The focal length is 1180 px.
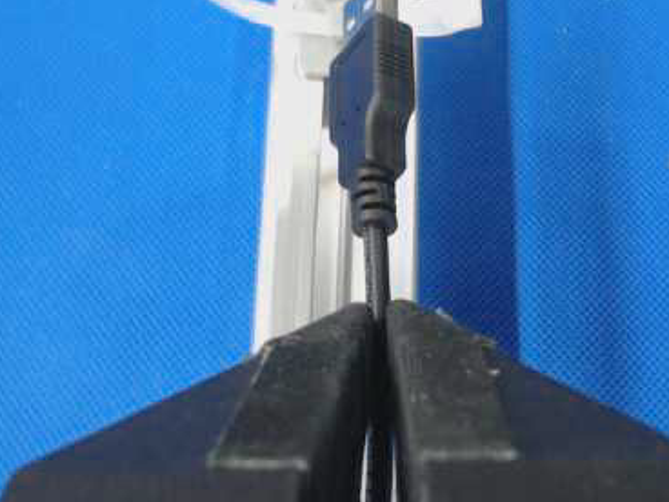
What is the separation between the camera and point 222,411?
0.337 feet

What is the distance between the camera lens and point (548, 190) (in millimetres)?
243

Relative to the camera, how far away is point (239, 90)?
0.26 m

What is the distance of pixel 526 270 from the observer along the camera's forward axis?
9.25 inches

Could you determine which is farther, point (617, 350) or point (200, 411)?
point (617, 350)

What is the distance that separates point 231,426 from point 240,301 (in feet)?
0.45

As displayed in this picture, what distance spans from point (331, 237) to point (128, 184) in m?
0.05

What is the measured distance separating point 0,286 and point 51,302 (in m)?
0.01

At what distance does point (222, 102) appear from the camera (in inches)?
10.04

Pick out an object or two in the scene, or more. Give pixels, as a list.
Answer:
- wire (379, 248)

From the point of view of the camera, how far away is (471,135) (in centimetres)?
25.0

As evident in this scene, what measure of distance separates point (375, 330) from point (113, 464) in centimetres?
5.6

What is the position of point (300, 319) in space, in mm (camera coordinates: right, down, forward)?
(-6, 12, 211)

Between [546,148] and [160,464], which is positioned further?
[546,148]

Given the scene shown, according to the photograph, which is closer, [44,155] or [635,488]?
[635,488]

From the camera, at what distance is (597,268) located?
0.770ft

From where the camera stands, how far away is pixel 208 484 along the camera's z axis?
0.265 feet

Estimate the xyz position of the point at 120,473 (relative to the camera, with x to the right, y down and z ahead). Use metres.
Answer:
(-0.015, 0.016, 0.086)
